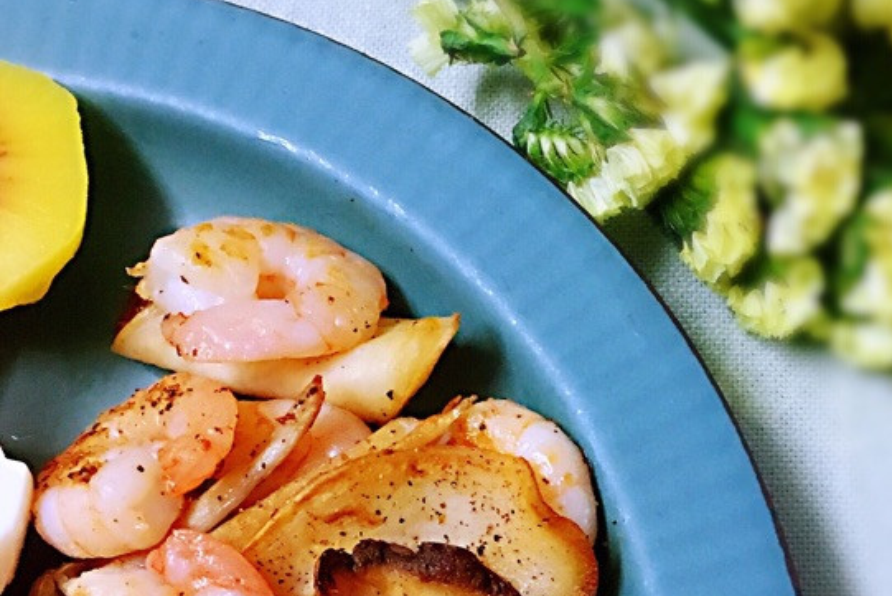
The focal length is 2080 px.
The distance between the lens and the cooked shrimp at pixel <259, 293> is 35.9 cm.
In camera coordinates, point <291, 198> has a depth of 36.7 cm.
Point <216, 403> is at a depth of 35.0 cm.
The straight-line distance between point <291, 198> and the cooked shrimp at pixel <259, 293> is 2.0 cm.
Relative to the camera, point <220, 269> sits at a depth of 35.3 cm.
Seen from the camera, point <220, 243> lies at a depth of 35.5 cm.
